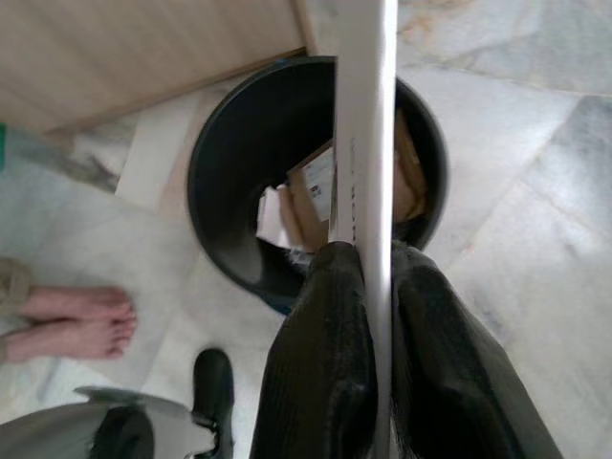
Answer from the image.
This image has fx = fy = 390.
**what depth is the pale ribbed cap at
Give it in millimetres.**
no pale ribbed cap in view

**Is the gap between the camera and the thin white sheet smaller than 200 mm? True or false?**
true

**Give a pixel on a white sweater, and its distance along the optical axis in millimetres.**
no white sweater visible

